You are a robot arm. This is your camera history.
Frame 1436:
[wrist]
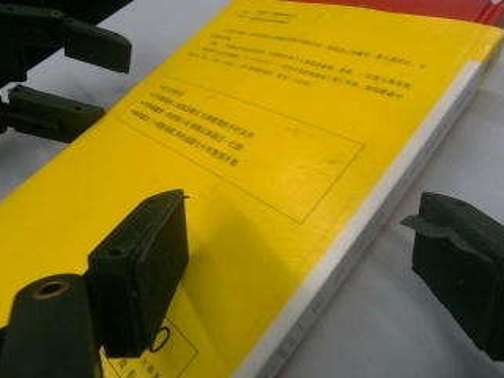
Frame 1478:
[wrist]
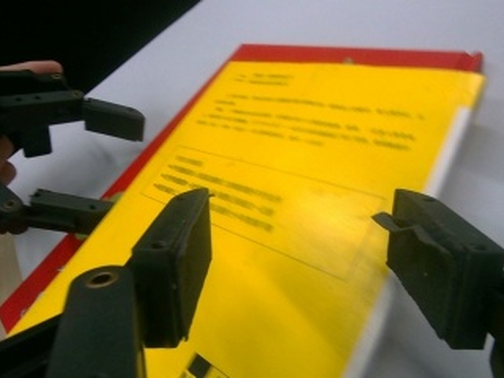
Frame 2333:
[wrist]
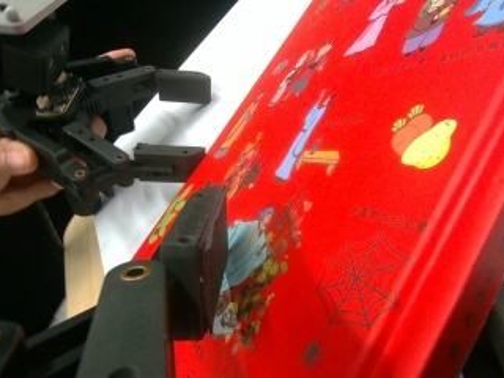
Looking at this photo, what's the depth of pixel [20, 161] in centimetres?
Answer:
19.3 cm
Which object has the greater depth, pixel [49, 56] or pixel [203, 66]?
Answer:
pixel [203, 66]
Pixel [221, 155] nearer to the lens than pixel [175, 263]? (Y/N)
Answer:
N
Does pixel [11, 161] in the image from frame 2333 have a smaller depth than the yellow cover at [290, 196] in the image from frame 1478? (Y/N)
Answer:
N
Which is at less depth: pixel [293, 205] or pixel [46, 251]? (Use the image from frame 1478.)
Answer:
pixel [293, 205]
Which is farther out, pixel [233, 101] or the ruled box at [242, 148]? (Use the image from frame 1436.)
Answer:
pixel [233, 101]
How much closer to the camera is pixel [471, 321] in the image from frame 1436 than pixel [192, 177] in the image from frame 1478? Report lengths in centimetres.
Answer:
11.2 cm
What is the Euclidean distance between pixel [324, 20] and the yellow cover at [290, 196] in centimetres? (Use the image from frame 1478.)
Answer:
18.4 cm
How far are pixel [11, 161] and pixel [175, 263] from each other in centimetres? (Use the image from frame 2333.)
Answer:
17.2 cm
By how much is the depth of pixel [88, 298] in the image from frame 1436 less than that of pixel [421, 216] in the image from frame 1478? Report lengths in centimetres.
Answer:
2.1 cm
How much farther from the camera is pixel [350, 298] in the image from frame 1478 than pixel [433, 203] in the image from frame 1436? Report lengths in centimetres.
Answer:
3.0 cm
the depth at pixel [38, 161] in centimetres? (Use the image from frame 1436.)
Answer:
22.6 cm
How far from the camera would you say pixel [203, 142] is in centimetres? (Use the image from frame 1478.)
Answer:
19.1 cm
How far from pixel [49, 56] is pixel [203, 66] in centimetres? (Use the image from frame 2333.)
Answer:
16.1 cm
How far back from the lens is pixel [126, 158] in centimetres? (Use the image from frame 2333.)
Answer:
19.4 cm
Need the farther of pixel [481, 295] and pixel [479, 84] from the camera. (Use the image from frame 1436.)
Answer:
pixel [479, 84]
